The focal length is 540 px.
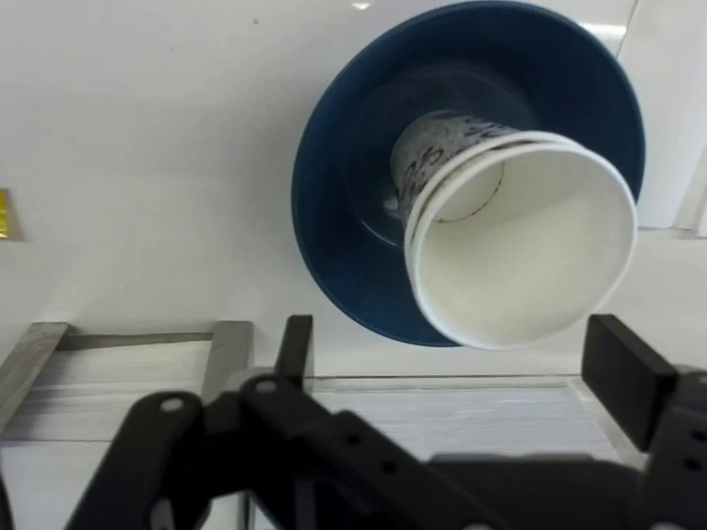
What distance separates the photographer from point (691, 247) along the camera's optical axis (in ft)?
1.210

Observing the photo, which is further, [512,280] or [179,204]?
[179,204]

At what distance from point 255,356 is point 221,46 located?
0.202 meters

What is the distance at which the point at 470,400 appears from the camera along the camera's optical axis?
15.25 inches

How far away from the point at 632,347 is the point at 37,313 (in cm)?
34.2

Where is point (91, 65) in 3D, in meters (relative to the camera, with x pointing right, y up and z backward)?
(-0.135, 0.103, -0.279)

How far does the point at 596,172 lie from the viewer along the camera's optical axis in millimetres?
199

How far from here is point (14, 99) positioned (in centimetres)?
28.3

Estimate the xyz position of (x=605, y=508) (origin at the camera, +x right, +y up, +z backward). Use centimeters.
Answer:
(3.9, -3.8, -8.5)

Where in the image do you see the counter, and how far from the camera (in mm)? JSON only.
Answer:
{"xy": [170, 118], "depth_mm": 295}

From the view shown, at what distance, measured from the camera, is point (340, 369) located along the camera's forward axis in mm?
388

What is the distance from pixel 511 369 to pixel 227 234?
22.9 cm

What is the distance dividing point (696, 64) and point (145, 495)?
1.156 ft

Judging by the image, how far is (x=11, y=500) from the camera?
27.6 cm

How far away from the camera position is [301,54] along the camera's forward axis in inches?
11.29

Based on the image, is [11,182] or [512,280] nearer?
[512,280]

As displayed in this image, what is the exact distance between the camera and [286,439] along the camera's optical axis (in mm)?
95

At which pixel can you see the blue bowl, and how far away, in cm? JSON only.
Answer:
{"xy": [335, 220], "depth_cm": 30.6}

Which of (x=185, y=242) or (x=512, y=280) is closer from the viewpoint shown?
(x=512, y=280)
